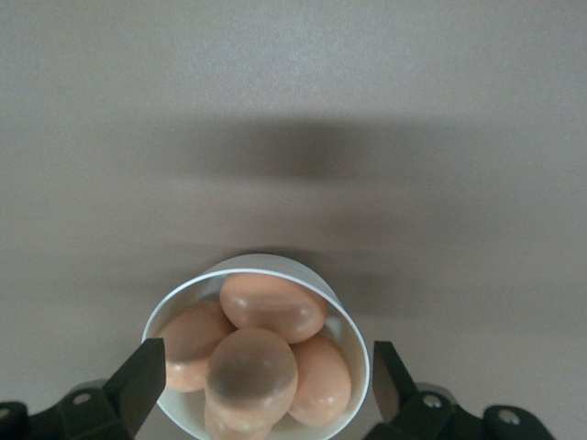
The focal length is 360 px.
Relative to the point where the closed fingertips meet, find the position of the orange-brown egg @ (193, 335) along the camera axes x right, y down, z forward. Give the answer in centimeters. (-4.2, -0.1, 1.9)
